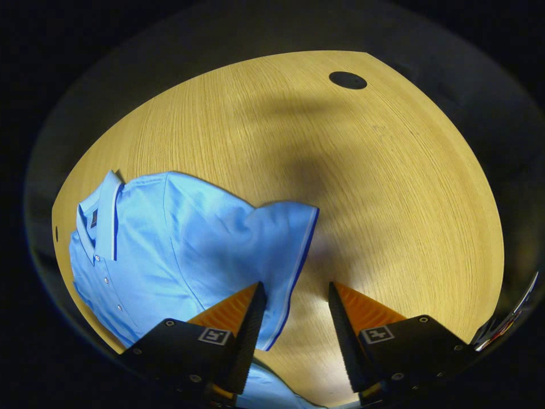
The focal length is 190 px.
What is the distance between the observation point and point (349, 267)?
0.399 ft

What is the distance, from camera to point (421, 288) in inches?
4.03

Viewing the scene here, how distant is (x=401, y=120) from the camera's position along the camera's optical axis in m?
0.147

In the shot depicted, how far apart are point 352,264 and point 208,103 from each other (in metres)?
0.252

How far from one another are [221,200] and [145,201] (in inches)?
3.94

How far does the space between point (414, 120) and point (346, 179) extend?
0.140 metres

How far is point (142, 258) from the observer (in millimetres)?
152

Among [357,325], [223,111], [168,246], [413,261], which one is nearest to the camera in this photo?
[357,325]

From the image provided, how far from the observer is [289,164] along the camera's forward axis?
15.0 cm

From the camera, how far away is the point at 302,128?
15.8cm

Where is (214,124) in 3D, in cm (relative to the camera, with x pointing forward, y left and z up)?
(17.5, 6.5, 9.9)

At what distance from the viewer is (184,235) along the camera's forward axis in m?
0.151

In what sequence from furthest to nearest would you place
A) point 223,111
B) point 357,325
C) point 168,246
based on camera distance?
point 223,111
point 168,246
point 357,325

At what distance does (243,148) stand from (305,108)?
8.2cm

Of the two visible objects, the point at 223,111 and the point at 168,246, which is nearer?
the point at 168,246

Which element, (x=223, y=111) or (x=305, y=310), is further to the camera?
(x=223, y=111)

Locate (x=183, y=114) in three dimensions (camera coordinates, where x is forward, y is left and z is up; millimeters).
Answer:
(190, 121, 132)

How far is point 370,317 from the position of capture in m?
0.071

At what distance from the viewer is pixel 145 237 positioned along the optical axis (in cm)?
15.7

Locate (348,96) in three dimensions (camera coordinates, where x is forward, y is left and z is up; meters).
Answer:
(0.163, -0.084, 0.144)

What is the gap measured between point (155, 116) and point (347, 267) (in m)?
0.325

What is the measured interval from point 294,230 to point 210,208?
75mm

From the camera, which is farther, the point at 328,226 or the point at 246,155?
the point at 246,155
